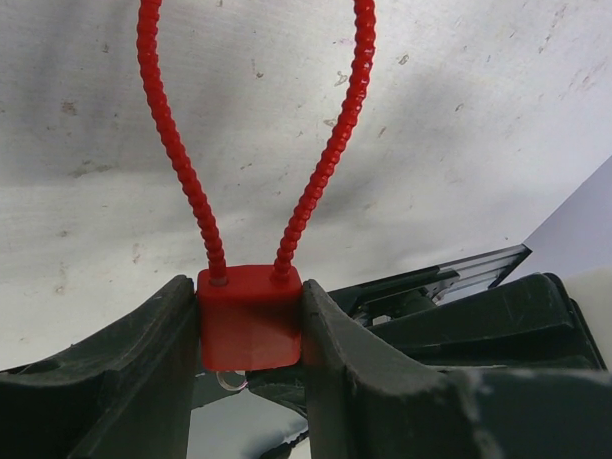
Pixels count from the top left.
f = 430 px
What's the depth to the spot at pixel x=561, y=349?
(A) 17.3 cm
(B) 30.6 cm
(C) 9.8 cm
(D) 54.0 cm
(A)
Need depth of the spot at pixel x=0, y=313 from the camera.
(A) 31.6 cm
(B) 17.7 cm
(B)
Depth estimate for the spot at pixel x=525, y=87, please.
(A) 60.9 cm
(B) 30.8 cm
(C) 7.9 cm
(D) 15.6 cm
(B)
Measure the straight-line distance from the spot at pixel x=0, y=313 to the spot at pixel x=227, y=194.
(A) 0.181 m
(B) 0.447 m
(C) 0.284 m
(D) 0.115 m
(D)
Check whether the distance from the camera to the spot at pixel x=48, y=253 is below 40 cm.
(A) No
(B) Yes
(B)
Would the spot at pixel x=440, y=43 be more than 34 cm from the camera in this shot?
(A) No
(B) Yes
(A)
